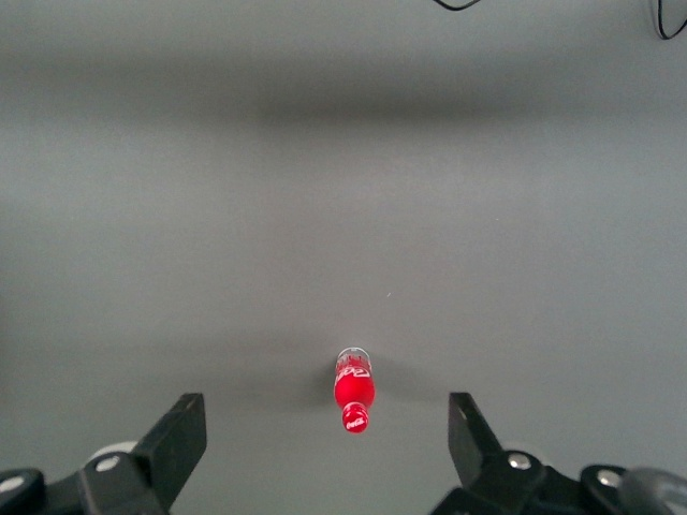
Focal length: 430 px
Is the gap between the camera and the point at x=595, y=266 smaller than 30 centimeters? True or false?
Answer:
False
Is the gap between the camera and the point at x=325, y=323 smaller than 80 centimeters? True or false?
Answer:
True
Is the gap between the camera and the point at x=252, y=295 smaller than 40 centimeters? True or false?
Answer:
False
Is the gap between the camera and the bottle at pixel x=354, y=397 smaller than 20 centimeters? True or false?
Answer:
False
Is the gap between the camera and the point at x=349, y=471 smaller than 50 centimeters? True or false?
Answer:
False
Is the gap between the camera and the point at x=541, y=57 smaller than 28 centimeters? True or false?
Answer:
False
